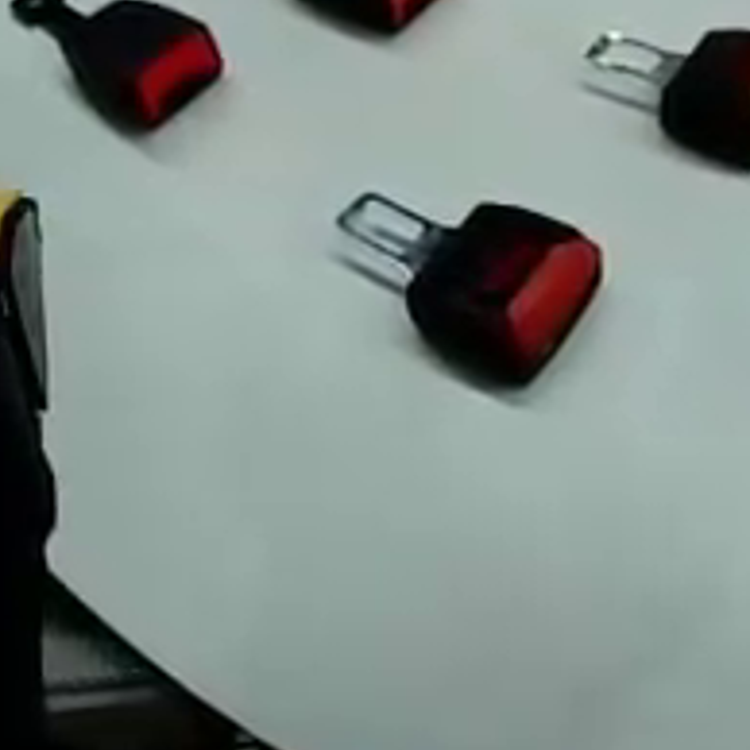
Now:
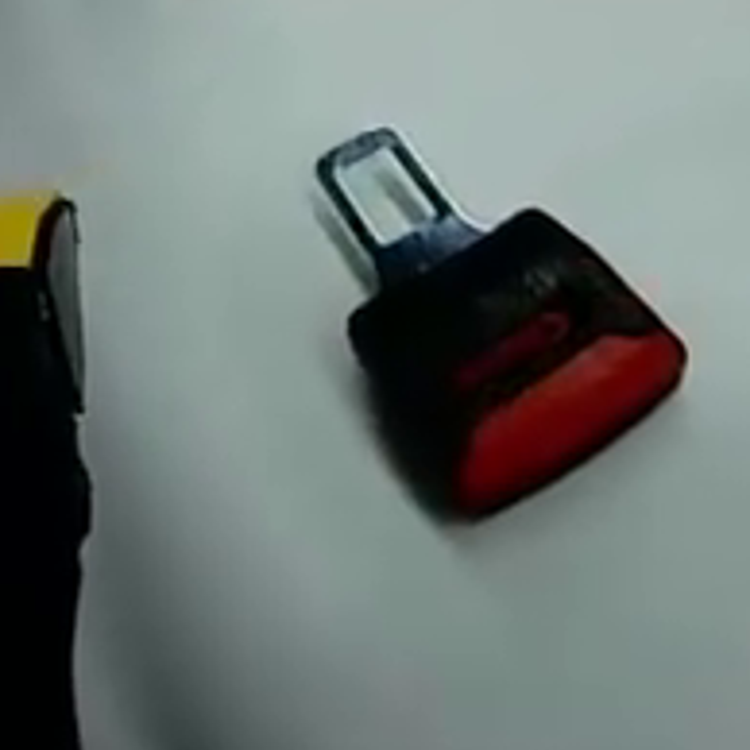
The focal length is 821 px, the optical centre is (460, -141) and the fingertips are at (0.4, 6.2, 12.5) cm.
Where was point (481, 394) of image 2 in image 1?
[503, 297]
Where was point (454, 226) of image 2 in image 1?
[437, 229]
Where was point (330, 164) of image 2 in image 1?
[345, 220]
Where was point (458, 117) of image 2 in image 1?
[400, 182]
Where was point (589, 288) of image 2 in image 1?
[539, 226]
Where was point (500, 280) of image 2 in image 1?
[485, 241]
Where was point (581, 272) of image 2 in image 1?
[531, 221]
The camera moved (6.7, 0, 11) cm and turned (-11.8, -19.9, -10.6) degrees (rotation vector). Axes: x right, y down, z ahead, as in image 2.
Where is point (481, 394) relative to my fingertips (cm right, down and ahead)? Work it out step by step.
In image 1: (503, 297)
Lens distortion: significant, but it mostly cancels in the depth
With the camera's turn undone = (503, 297) rotated by (11.8, 19.9, 10.6) degrees = (721, 145)
Disparity in y = 145 - 394 = -249 px
Pixels from centre = 145 - (-141) = 286 px
Depth = (focal length * move down - pixels from centre * move ahead) / disparity = (821 * 0 - 286 * 11) / (-249) = (0 - 3146) / (-249) = -3146 / (-249) = 12.6 cm
Right of the camera ≈ 0.4 cm
Down from the camera ≈ 9.7 cm
From the fingertips = (right, down, depth) - fingertips = (0.4, 9.7, 12.6) - (0.4, 6.2, 12.5) = (0.0, 3.5, 0.1) cm
Between the fingers? no
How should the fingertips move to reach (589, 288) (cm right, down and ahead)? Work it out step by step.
In image 1: (539, 226)
Lens distortion: significant, but it mostly cancels in the depth
With the camera's turn undone = (539, 226) rotated by (11.8, 19.9, 10.6) degrees = (774, 93)
Disparity in y = 93 - 288 = -195 px
Pixels from centre = 93 - (-141) = 234 px
Depth = (focal length * move down - pixels from centre * move ahead) / disparity = (821 * 0 - 234 * 11) / (-195) = (0 - 2574) / (-195) = -2574 / (-195) = 13.2 cm
Right of the camera ≈ 2.3 cm
Down from the camera ≈ 7.7 cm
From the fingertips = (right, down, depth) - fingertips = (2.3, 7.7, 13.2) - (0.4, 6.2, 12.5) = (1.9, 1.5, 0.7) cm
Between the fingers? maybe
